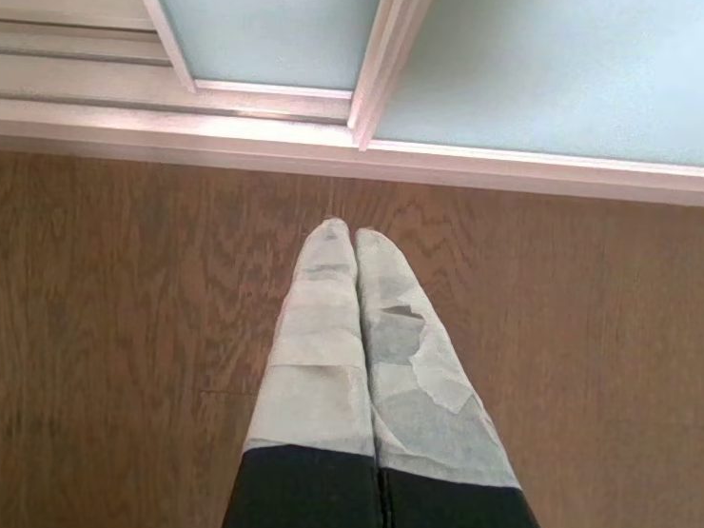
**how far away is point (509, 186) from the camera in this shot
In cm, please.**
66.1 centimetres.

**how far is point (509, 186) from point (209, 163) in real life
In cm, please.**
31.3 centimetres.

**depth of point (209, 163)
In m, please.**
0.610 metres.

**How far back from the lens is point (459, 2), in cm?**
33.7 centimetres.

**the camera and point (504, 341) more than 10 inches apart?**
Yes.

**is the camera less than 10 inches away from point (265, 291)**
No.

